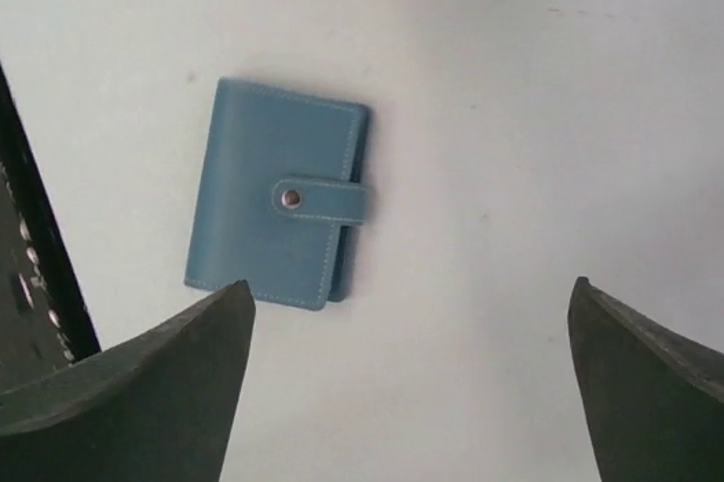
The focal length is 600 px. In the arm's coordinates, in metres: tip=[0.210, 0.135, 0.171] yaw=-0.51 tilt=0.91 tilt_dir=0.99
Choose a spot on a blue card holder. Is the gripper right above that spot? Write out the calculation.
Blue card holder: at (282, 189)
Where the gripper would land: (380, 266)
Error right in the picture ≈ -0.048 m
Error up in the picture ≈ 0.039 m
Picture right, in the arm's axes = (cos(yaw), sin(yaw)) = (cos(-0.51), sin(-0.51)) = (0.873, -0.488)
Picture up, in the arm's axes = (-sin(yaw), cos(yaw)) = (0.488, 0.873)
Move = error right × picture right + error up × picture up = -0.048 × (0.873, -0.488) + 0.039 × (0.488, 0.873) = (-0.023, 0.057) m
Goal = tip + move = (0.210, 0.135) + (-0.023, 0.057) = (0.187, 0.192) m
Length of the move = √((-0.023)² + 0.057²) = 0.061 m
Lined up (within 0.02 m)? 0.061 ≥ 0.02, so no
